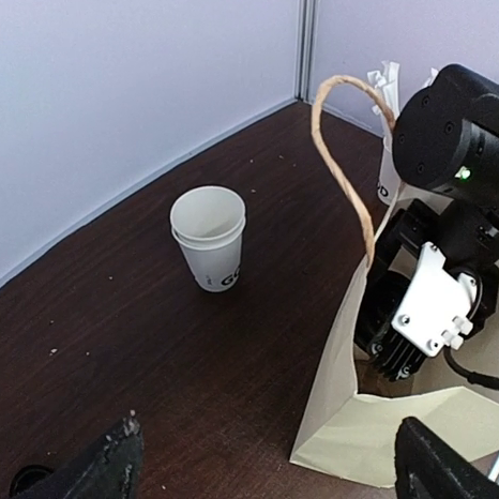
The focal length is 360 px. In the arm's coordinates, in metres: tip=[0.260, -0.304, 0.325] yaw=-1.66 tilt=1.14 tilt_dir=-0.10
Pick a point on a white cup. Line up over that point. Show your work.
White cup: pixel (209, 214)
Spot straight below the gripper: (264, 493)
Offset right in the image ≈ -0.072 m
Offset up in the image ≈ 0.307 m
Image right, in the arm's axes = (cos(yaw), sin(yaw)) = (cos(-1.66), sin(-1.66)) = (-0.089, -0.996)
Image up, in the arm's axes = (-sin(yaw), cos(yaw)) = (0.996, -0.089)
Move = offset right × image right + offset up × image up = -0.072 × (-0.089, -0.996) + 0.307 × (0.996, -0.089) = (0.312, 0.044) m
Goal = tip + move = (0.260, -0.304) + (0.312, 0.044) = (0.572, -0.260) m
Length of the move = √(0.312² + 0.044²) = 0.315 m
Already lined up (within 0.02 m)? 0.315 ≥ 0.02, so no
